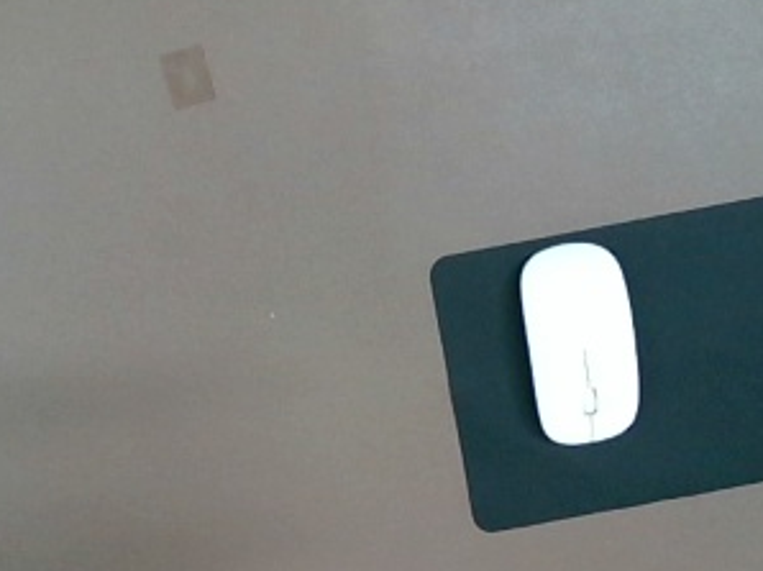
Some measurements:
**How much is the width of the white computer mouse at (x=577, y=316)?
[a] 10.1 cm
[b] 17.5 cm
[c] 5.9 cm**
[c]

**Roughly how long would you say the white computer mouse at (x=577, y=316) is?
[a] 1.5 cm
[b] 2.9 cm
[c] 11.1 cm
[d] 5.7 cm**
[c]

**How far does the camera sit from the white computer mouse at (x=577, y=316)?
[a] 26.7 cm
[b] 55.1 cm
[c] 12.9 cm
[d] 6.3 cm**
[b]

